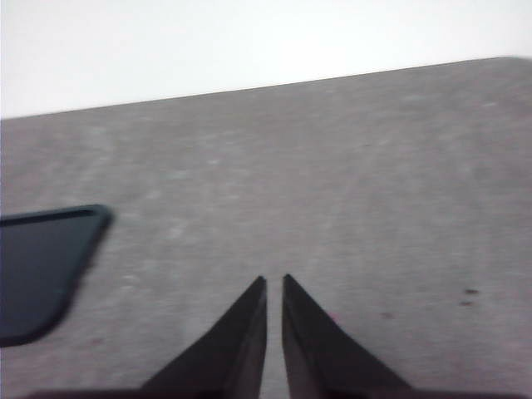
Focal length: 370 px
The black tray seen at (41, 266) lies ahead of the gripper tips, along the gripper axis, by 0.178 metres.
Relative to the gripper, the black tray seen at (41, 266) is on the left.
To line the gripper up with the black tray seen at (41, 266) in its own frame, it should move 0.199 metres to the left and 0.100 metres down.
